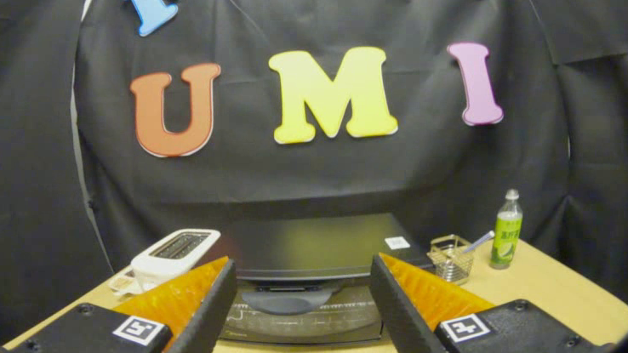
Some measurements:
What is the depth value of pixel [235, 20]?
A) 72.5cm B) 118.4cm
A)
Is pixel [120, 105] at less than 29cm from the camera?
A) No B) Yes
A)
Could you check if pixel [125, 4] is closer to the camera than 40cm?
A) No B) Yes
A)
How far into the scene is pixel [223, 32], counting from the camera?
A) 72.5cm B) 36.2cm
A)
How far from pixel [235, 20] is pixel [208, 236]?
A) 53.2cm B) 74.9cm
B)
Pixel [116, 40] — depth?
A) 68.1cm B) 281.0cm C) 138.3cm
A)
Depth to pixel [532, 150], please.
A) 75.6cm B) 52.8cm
A)
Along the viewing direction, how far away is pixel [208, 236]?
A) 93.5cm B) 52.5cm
B)
